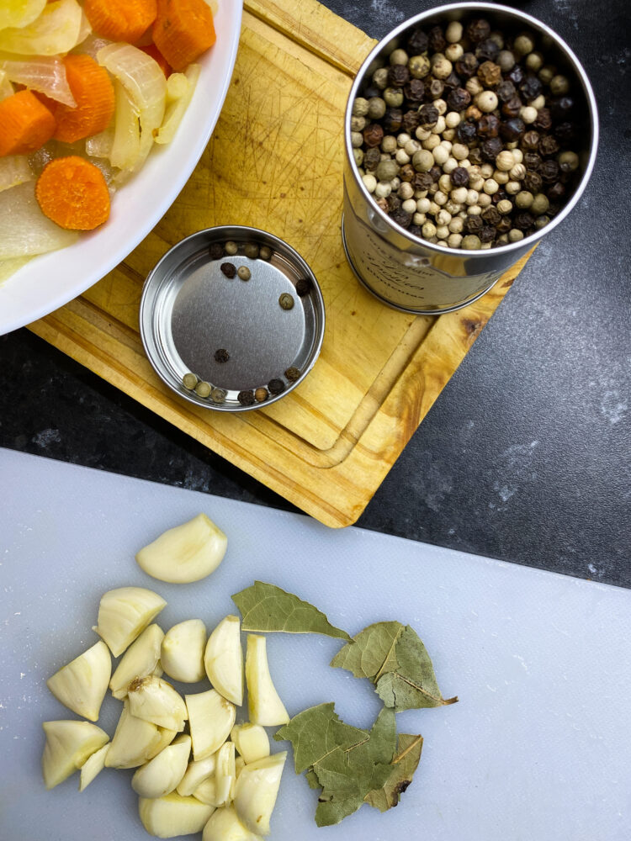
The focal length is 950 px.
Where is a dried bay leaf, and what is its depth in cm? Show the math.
Location: (393, 666)
Endpoints: (354, 637), (452, 703)
Span in the image = √((452 - 354)² + (703 - 637)²) = 118 px
Physical span ≈ 4.1 cm
Depth = focal length × physical span / span in the image = 950 × 4.1 / 118 = 33.0 cm
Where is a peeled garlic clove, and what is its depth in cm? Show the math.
Location: (185, 552)
Endpoints: (142, 568), (225, 536)
Span in the image = √((225 - 142)² + (568 - 536)²) = 89 px
Physical span ≈ 3.1 cm
Depth = focal length × physical span / span in the image = 950 × 3.1 / 89 = 33.1 cm
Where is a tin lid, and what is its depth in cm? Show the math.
Location: (232, 318)
Endpoints: (187, 237), (279, 399)
Span in the image = √((279 - 187)² + (399 - 237)²) = 186 px
Physical span ≈ 6.3 cm
Depth = focal length × physical span / span in the image = 950 × 6.3 / 186 = 32.2 cm
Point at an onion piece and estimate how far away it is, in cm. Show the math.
Location: (139, 89)
Endpoints: (125, 44), (144, 161)
Span in the image = √((144 - 125)² + (161 - 44)²) = 119 px
Physical span ≈ 3.4 cm
Depth = focal length × physical span / span in the image = 950 × 3.4 / 119 = 27.1 cm
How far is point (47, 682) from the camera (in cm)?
33.7
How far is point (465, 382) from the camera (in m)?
0.341
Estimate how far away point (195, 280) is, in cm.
32.3
